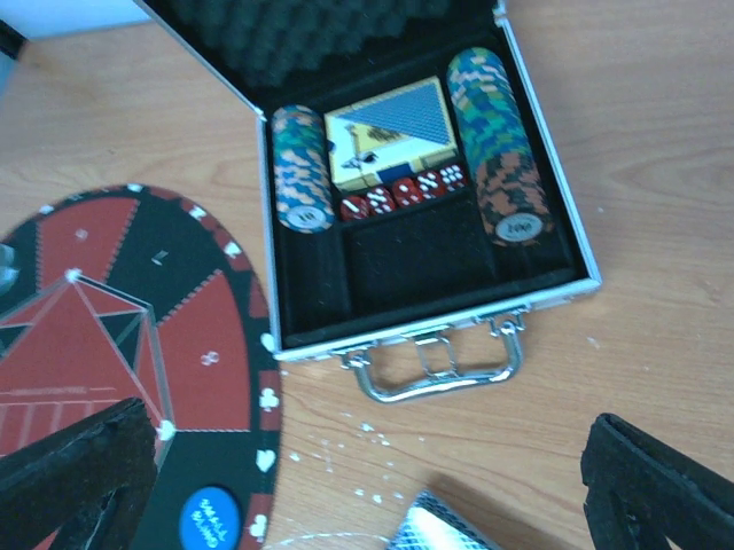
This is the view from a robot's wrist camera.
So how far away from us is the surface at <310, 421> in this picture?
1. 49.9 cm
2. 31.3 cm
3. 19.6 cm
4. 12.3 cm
2.

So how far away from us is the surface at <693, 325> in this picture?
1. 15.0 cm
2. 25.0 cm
2.

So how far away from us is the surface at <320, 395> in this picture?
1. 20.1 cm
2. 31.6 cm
2.

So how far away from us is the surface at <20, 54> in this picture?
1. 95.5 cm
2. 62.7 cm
2.

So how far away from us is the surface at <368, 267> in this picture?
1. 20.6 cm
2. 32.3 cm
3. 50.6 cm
2.

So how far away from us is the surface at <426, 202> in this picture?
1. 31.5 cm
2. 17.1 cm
1.

